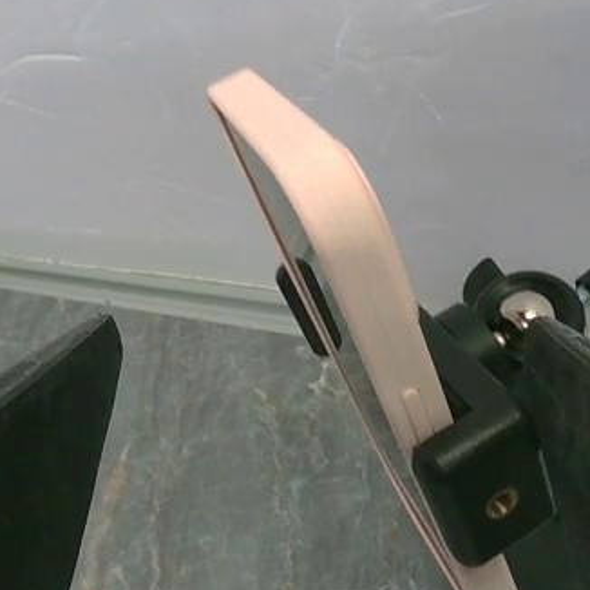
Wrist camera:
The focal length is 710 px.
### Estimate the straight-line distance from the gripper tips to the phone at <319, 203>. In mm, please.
My estimate: 51 millimeters.

